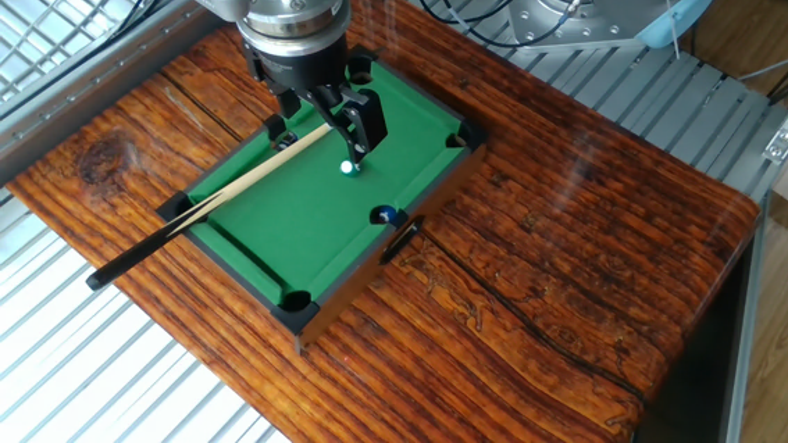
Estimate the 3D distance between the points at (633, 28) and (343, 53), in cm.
52.1
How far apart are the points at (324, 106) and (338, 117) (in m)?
0.017
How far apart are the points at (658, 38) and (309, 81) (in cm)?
54.9
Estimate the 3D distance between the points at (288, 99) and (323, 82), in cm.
12.1
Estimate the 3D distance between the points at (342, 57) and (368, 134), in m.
0.077
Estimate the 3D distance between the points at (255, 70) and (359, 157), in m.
0.129
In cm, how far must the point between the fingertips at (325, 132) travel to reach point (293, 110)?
4.3
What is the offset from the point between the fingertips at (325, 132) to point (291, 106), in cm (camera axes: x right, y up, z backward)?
-3.6, 2.7, -0.3
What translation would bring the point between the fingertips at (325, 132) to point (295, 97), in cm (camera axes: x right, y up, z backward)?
-3.1, 3.5, -0.1
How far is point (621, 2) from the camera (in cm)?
89.0
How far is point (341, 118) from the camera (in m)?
0.577
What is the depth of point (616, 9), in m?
0.907
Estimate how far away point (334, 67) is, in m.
0.529
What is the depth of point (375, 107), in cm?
55.6
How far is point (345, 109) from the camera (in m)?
0.583
